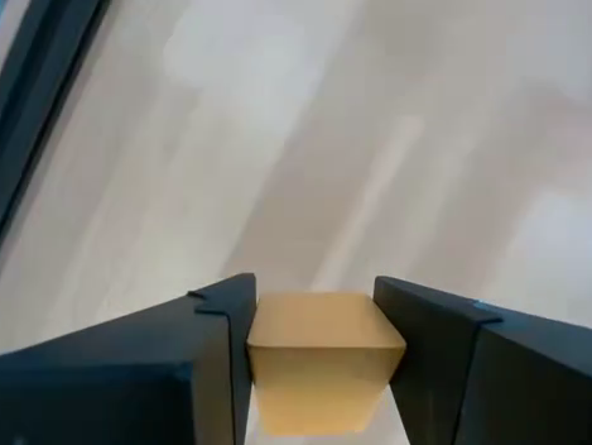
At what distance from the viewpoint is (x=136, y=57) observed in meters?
0.197

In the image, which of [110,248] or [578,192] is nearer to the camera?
[110,248]

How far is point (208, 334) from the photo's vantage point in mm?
56

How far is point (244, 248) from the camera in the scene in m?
0.221

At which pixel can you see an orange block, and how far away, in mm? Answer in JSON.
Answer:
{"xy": [322, 362], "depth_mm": 90}

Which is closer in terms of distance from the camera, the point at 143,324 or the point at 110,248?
the point at 143,324

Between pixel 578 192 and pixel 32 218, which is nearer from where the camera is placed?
pixel 32 218

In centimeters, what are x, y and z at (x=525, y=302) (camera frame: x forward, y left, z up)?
(25.2, -14.1, -4.9)

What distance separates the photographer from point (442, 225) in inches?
9.26

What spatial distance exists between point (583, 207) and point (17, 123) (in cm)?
31.1

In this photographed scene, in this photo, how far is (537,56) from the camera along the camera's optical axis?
0.742ft

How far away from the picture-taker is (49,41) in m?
0.185

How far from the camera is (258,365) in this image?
0.292 feet

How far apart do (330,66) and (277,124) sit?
1.58 inches

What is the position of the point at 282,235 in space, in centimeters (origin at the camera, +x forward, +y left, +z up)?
(22.3, 0.8, -0.7)

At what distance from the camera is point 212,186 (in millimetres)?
213

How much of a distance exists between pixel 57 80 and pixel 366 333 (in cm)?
18.3

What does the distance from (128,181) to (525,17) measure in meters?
0.228
